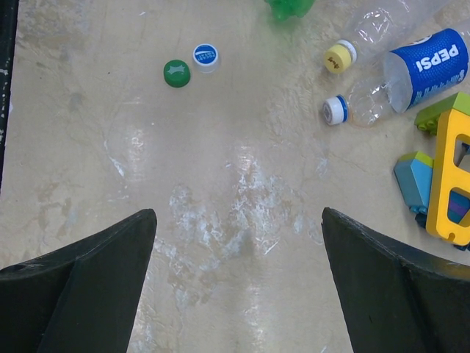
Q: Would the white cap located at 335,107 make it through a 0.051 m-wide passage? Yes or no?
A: yes
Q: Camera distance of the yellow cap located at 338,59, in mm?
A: 312 mm
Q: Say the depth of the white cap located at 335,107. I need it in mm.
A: 314 mm
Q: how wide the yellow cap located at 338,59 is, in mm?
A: 28 mm
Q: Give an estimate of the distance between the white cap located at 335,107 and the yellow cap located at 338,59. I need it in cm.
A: 5.2 cm
